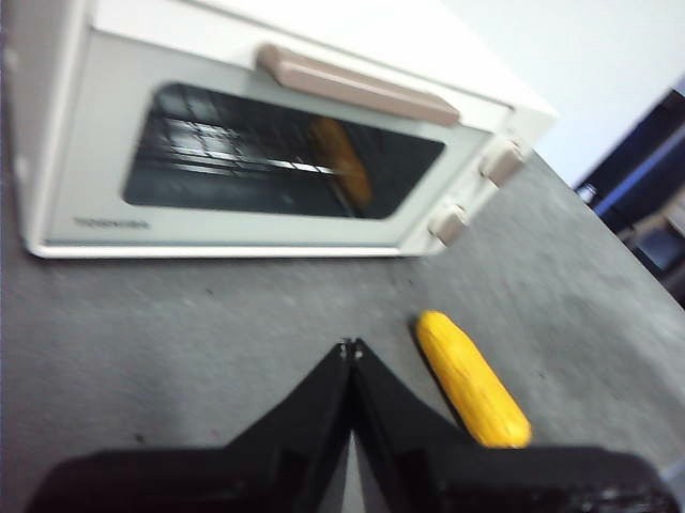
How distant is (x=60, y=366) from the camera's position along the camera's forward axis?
27.2 cm

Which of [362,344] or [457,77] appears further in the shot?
[457,77]

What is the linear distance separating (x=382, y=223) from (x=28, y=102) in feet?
0.861

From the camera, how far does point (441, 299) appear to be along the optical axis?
1.645 feet

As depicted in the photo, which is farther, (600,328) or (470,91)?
(600,328)

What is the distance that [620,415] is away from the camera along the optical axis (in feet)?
1.725

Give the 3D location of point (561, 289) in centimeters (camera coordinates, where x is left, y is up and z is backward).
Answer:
(-28.5, -4.3, -66.0)

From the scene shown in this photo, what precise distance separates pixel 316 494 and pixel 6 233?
0.319 metres

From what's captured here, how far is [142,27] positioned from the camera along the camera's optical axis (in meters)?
0.207

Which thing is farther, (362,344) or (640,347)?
(640,347)

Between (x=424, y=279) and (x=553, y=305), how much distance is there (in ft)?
0.694

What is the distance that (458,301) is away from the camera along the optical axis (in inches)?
20.26

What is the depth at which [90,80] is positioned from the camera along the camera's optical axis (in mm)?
216

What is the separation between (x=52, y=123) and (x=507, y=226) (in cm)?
61.1

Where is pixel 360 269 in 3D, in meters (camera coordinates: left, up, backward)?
(-0.009, -0.012, -0.467)

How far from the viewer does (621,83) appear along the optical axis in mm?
1285

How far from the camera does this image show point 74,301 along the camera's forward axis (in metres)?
0.302
